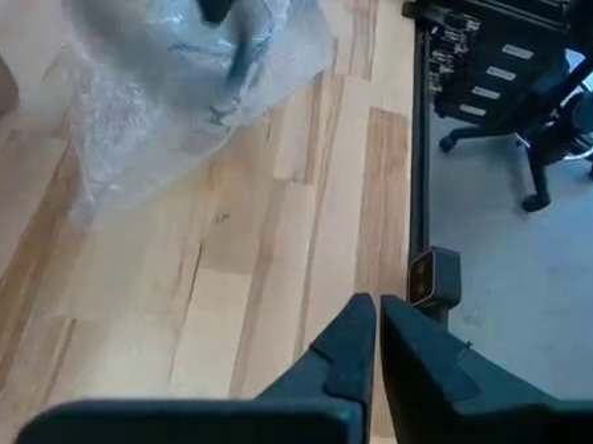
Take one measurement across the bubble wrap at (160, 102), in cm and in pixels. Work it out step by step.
Physical span ≈ 20.2 cm
Edge pixels: (74, 108), (288, 95)
Span in the image = sqrt((288 - 74)^2 + (108 - 95)^2) = 214 px
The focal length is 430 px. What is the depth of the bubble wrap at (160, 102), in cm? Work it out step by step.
Depth = focal length * physical span / span in the image = 430 * 20.2 / 214 = 40.6 cm
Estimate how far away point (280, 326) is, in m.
0.354
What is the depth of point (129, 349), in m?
0.317
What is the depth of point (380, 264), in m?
0.402
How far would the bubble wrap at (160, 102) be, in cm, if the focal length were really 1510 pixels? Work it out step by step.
Depth = focal length * physical span / span in the image = 1510 * 20.2 / 214 = 142.5 cm
